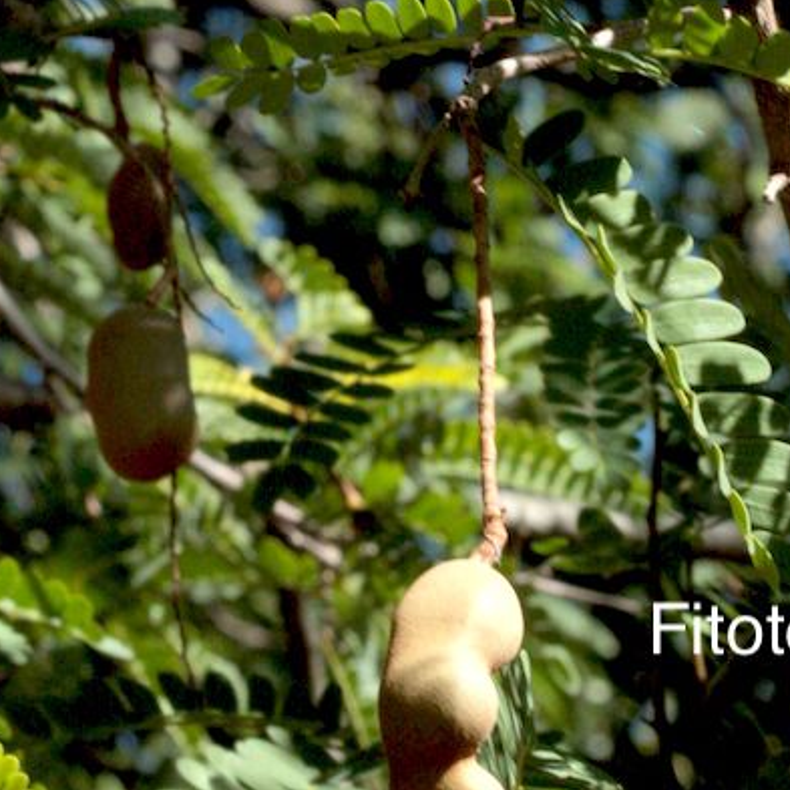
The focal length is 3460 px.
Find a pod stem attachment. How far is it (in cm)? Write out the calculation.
Pixel: (485, 350)
Edges: (473, 109), (493, 563)
Span in pixels = sqrt((493 - 473)**2 + (563 - 109)**2) = 454 px
True span ~ 8.9 cm
Distance from the camera = focal length * true span / span in pixels = 3460 * 8.9 / 454 = 67.8 cm
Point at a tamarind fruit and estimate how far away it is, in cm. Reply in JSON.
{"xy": [449, 712], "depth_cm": 65.5}
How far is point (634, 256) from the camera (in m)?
0.760
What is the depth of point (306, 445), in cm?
102.5
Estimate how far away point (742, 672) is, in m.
1.000
